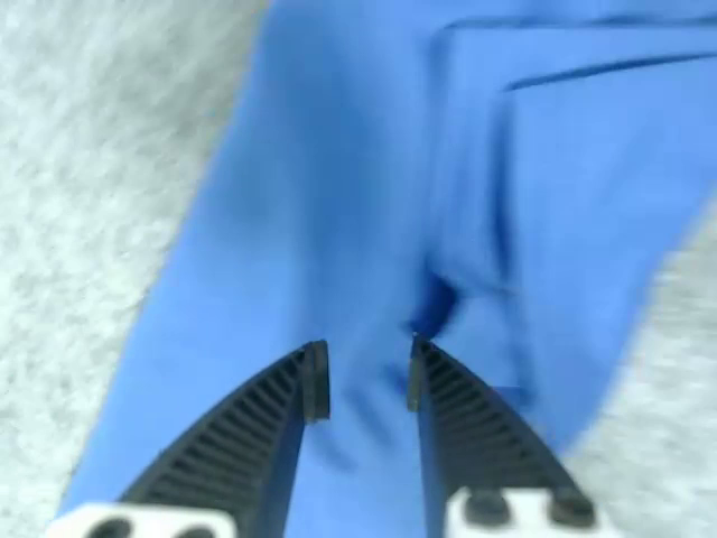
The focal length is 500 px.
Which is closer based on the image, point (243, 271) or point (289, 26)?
point (289, 26)

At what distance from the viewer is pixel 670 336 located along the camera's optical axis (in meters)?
0.172

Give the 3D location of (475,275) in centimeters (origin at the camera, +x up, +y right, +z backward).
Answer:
(-0.1, 3.9, -16.8)

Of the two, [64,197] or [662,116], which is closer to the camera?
[662,116]

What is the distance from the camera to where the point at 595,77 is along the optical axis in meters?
0.154

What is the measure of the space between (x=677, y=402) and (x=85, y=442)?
0.741 ft

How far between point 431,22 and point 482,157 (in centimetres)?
4.3

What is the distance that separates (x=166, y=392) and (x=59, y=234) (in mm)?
72

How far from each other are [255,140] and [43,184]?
0.084m

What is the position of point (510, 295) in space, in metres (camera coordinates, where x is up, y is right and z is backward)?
(-0.008, 0.051, -0.170)

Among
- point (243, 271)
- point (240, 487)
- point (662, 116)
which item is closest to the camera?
point (240, 487)

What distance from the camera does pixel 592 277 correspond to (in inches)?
6.55

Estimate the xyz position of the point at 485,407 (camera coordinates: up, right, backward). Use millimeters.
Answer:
(-28, 26, -103)

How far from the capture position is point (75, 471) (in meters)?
0.212

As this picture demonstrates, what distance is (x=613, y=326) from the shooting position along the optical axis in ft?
0.558

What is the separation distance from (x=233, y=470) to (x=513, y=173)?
120 mm

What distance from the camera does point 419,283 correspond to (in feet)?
0.564

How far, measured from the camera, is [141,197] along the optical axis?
0.183 m

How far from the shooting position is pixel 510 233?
0.163 metres

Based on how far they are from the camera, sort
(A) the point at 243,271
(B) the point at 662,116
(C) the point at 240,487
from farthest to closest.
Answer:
(A) the point at 243,271, (B) the point at 662,116, (C) the point at 240,487

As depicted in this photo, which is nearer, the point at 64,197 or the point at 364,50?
the point at 364,50

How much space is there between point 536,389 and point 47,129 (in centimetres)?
19.7

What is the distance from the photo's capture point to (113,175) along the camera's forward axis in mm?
183
